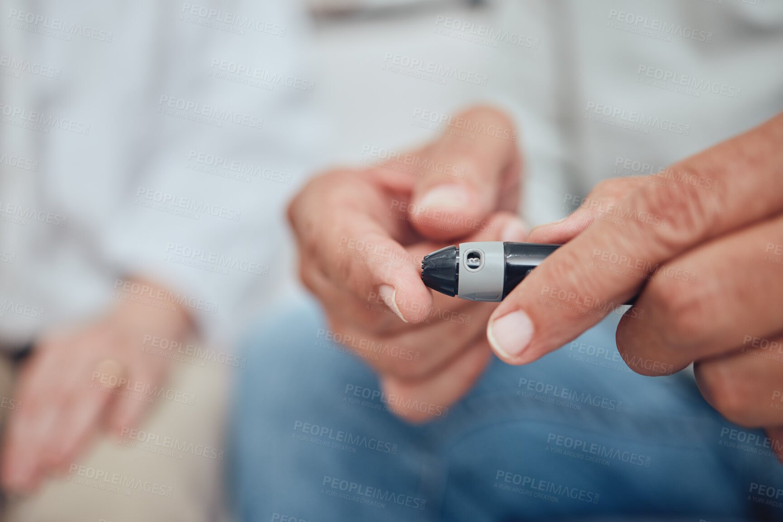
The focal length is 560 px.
depth of the lancing pen device seen at (482, 268) (centimetres): 16
more distant of the surface at (515, 437) / the surface at (486, 264): surface at (515, 437)
the surface at (503, 301) depth (centimetres): 16
the surface at (515, 437) distance from the surface at (486, 264) (centimetres): 10
estimated depth of the surface at (533, 331) (centimetres): 16
the surface at (533, 331) to the lancing pen device seen at (482, 268) dist (centimetres): 2
